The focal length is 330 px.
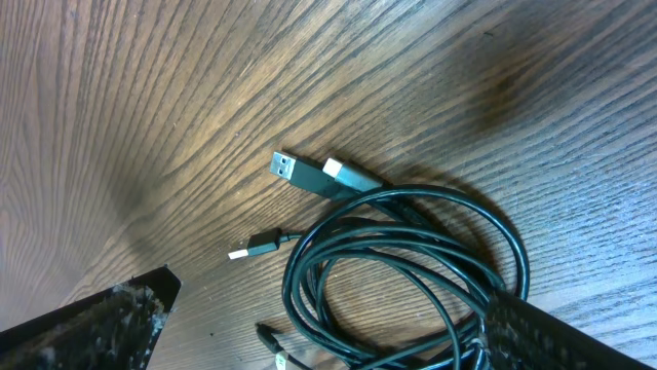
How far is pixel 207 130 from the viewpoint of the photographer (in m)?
0.191

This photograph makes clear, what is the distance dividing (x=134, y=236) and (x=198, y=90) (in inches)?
6.59

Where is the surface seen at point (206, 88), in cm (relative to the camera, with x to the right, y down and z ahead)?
(-6.4, -5.0, 17.8)

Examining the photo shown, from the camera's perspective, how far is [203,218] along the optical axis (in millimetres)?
229

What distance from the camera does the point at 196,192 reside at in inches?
8.66

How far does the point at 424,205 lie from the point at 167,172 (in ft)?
0.551

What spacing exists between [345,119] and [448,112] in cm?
4.4

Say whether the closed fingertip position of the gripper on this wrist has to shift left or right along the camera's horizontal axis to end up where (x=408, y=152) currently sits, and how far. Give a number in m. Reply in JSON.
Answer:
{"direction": "right", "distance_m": 0.036}

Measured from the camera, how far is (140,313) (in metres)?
0.084

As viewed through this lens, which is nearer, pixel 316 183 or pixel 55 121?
pixel 316 183

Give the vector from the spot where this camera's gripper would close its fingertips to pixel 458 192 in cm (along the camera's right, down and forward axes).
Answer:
(5.6, -3.1, 4.6)

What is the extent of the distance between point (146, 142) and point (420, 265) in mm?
187

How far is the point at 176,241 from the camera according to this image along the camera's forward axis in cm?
25.6

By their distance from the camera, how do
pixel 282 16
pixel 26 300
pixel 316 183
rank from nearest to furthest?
pixel 282 16
pixel 316 183
pixel 26 300

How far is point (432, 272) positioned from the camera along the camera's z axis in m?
0.153

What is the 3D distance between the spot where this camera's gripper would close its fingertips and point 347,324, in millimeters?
132

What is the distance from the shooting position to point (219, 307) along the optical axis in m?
0.273

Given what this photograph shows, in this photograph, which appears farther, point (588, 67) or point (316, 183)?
point (316, 183)

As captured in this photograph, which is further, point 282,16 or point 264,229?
point 264,229

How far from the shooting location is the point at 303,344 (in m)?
0.245

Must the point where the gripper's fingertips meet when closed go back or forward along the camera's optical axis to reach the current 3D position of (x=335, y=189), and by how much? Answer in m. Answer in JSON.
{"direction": "forward", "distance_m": 0.067}

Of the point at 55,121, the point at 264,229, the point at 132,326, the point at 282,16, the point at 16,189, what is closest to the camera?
the point at 132,326

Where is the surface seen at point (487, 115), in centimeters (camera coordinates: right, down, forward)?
(6.1, -2.6, 12.6)

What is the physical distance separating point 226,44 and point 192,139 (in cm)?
6.5

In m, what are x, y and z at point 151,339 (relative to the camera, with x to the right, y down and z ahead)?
(-0.047, 0.042, 0.090)

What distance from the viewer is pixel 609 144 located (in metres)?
0.114

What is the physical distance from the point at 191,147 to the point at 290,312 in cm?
11.6
